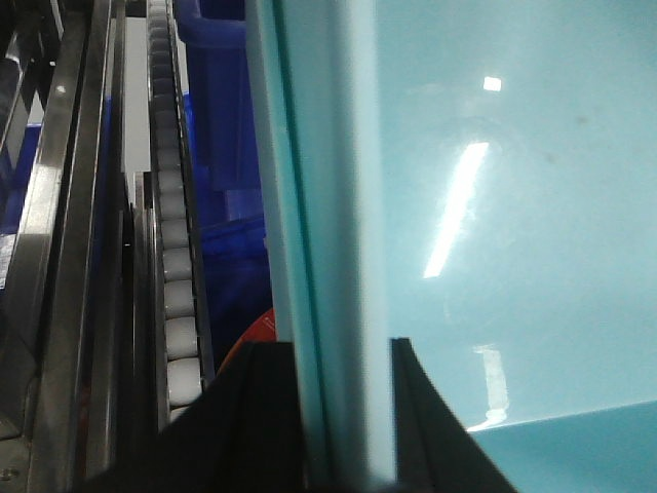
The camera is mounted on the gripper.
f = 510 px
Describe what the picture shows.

A close-up view of a large, shiny pale teal plastic surface with a raised rim, next to metal rails, a row of white rollers and some blue plastic items, with dark gripper parts at the bottom.

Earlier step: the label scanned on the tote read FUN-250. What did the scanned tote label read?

The scanned tote label read FUN-250.

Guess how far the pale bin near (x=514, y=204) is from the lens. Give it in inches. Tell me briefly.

Looks like 7.4 inches.

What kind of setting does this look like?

It looks like an industrial or warehouse-style workspace with metal rails and a roller track.

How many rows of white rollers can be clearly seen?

One row

